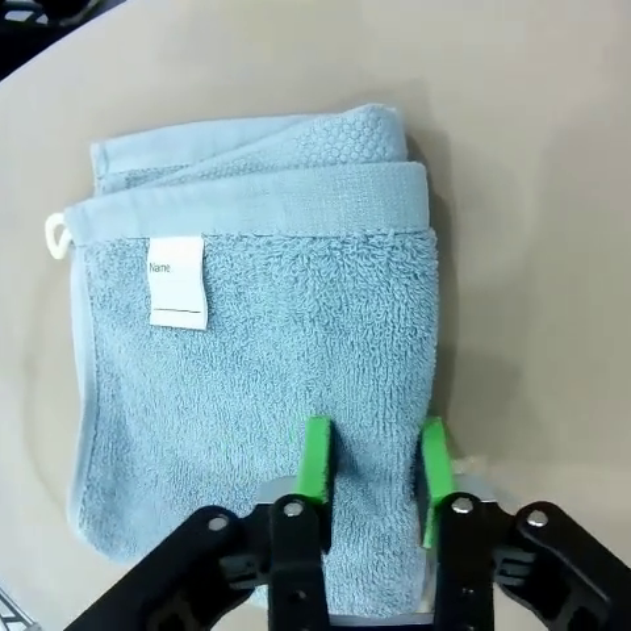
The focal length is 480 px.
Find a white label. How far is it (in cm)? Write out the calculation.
Pixel: (176, 281)
Edge pixels: (174, 236), (179, 327)
Size in pixels = sqrt((179 - 174)**2 + (327 - 236)**2) = 91 px
Physical size ~ 3.2 cm
Depth = focal length * physical size / size in pixels = 480 * 3.2 / 91 = 16.9 cm
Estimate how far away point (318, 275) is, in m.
0.14
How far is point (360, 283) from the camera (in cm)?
13.2
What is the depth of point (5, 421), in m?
0.30
